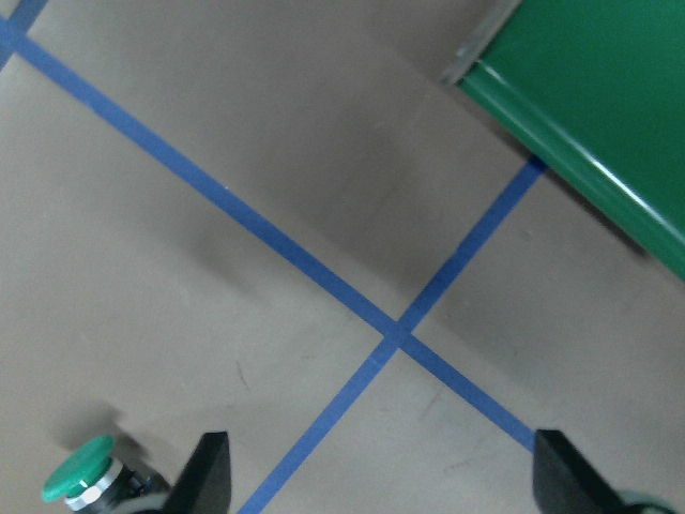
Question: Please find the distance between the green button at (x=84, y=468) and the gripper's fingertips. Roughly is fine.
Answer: 16 cm

